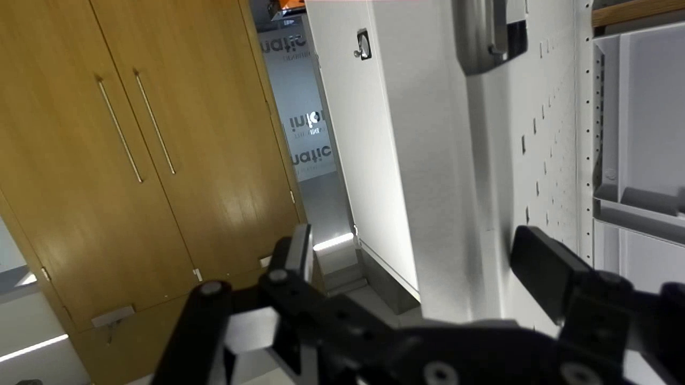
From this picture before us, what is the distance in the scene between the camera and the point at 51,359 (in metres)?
2.498

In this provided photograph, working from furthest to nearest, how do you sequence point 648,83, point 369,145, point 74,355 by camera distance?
point 74,355, point 369,145, point 648,83

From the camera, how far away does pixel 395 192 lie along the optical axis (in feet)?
4.436

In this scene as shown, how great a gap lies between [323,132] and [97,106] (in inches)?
57.92

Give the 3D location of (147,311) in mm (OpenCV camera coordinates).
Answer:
(-1290, 816, 2499)

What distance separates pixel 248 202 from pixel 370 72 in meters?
1.563

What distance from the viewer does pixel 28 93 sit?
2089mm

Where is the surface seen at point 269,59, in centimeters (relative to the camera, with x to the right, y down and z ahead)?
(-47.3, -94.0, 258.4)

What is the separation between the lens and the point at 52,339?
2472 millimetres

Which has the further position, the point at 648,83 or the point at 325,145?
the point at 325,145

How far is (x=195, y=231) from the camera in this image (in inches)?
97.48

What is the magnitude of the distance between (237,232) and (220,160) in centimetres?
52.2

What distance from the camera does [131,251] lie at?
2391 millimetres

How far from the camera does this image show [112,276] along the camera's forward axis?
2390mm

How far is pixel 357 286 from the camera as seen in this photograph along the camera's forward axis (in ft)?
10.137

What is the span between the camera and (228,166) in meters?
2.456

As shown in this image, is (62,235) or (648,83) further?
(62,235)

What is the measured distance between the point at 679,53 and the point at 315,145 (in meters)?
2.425

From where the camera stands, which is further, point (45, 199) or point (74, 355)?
point (74, 355)

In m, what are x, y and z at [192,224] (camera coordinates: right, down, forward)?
(-0.969, 0.221, 2.463)

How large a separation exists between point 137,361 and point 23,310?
78.9 cm

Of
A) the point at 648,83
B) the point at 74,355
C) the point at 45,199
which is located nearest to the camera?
the point at 648,83

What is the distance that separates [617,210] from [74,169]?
2.613 metres
